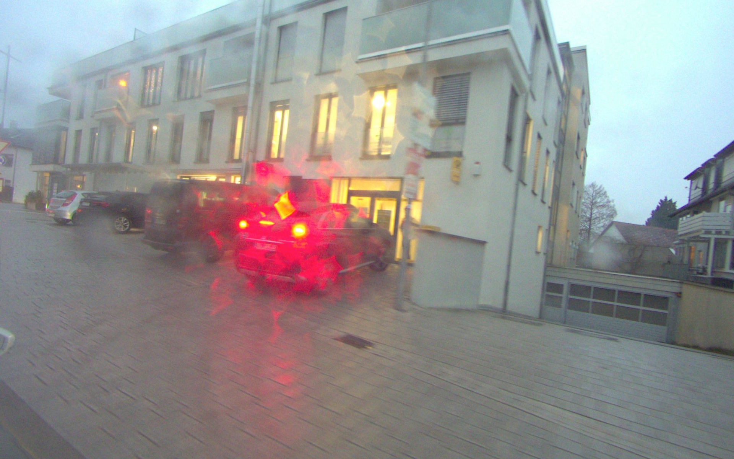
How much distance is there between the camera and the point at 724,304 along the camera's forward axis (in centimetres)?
1282

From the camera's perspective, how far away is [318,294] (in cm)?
696

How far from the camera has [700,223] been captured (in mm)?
24792

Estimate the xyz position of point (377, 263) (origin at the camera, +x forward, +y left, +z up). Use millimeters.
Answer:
(9347, -228, -573)

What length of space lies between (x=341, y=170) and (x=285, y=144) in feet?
10.1

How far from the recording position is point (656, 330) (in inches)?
719

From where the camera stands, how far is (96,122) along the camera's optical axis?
81.9 feet

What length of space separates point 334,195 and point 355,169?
2.18m

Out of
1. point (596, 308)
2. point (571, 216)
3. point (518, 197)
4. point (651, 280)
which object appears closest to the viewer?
point (518, 197)

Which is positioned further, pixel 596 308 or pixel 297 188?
pixel 596 308

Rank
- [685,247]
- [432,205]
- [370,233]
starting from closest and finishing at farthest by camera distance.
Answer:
[370,233] → [432,205] → [685,247]

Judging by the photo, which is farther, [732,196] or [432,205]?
[732,196]

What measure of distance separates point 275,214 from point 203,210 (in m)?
3.33

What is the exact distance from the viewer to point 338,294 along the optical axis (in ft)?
24.0

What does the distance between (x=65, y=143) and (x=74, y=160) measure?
1754 millimetres

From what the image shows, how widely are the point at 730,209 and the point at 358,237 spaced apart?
23264mm

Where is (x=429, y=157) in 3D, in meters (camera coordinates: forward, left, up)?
(6.99, -1.13, 1.47)

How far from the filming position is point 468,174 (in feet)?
36.4

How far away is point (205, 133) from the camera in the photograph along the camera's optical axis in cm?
1888

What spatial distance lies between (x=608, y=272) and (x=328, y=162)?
783 inches

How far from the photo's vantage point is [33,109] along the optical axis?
2077cm

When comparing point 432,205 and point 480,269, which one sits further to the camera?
point 432,205

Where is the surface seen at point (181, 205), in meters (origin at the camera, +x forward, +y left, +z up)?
(8.82, 4.39, 0.77)
